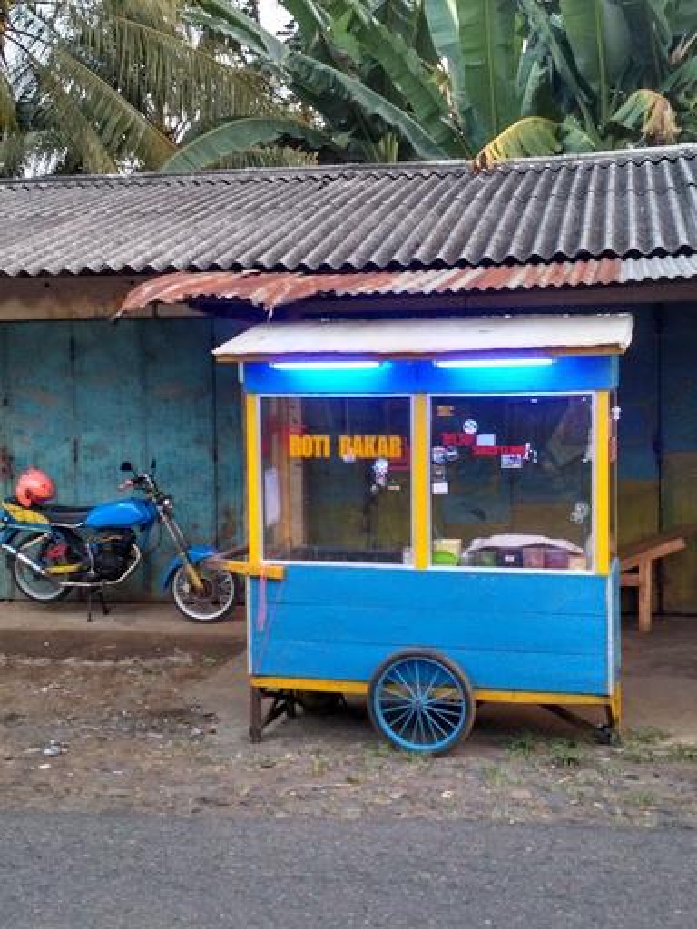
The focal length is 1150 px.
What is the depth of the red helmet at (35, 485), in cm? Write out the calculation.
Endpoints: (14, 488), (55, 488)
Real size ≈ 32.4 cm
Size in the image = 55 - 14 = 41 px
Depth = focal length × real size / size in the image = 1150 × 32.4 / 41 = 908.8 cm
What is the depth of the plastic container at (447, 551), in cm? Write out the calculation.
Endpoints: (432, 551), (461, 551)
Real size ≈ 14.4 cm
Size in the image = 461 - 432 = 29 px
Depth = focal length × real size / size in the image = 1150 × 14.4 / 29 = 571.0 cm
